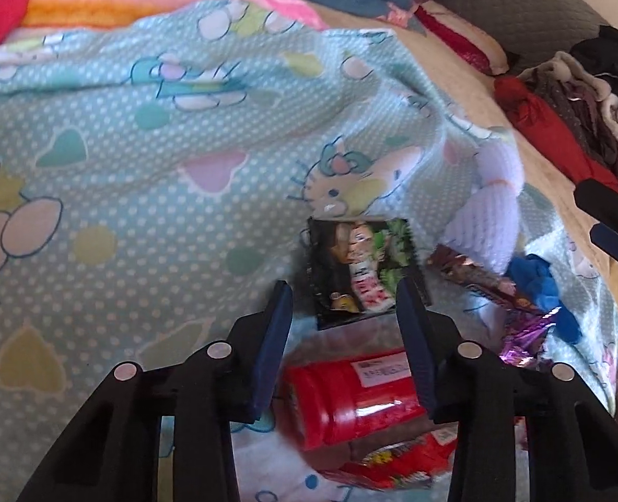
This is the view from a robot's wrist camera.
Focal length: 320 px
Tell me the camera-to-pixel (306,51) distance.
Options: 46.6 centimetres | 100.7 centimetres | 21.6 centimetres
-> 21.6 centimetres
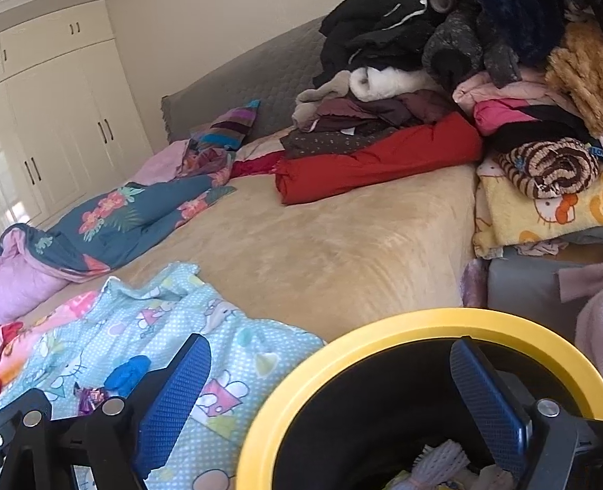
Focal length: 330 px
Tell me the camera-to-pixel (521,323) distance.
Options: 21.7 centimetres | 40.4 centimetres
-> 21.7 centimetres
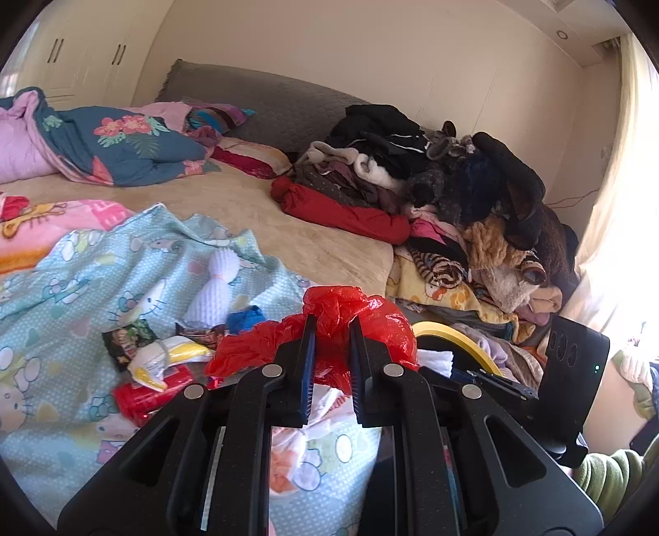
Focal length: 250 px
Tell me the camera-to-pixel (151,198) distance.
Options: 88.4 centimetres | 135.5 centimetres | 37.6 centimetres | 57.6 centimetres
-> 57.6 centimetres
